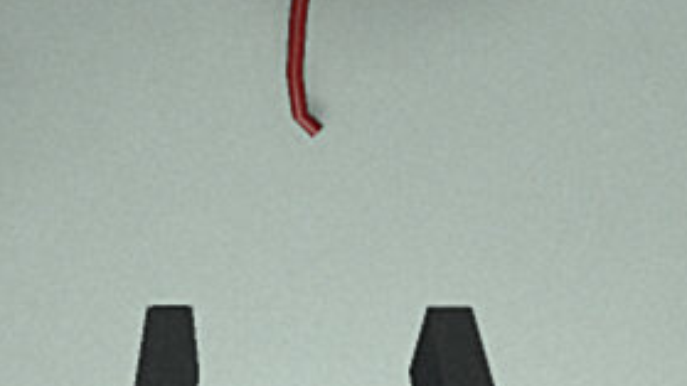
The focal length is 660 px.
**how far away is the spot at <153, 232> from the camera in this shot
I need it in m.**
0.262 meters.

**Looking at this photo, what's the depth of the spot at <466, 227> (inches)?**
10.7 inches.

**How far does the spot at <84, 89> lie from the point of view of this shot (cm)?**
23.6 centimeters.

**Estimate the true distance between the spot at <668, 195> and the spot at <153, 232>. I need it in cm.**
20.2 centimeters.

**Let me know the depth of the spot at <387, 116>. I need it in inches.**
9.9 inches.

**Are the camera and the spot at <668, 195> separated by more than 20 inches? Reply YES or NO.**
NO.

